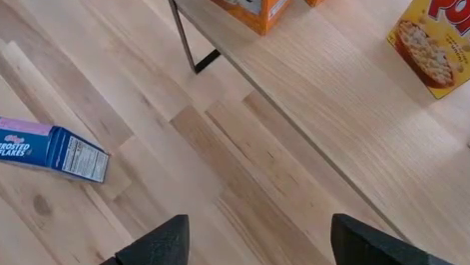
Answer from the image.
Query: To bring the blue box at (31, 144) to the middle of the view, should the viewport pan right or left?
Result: left
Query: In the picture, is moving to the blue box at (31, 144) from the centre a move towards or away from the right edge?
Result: away from
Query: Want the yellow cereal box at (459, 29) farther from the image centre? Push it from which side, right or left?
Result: left
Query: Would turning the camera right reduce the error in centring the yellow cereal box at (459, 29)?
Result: yes
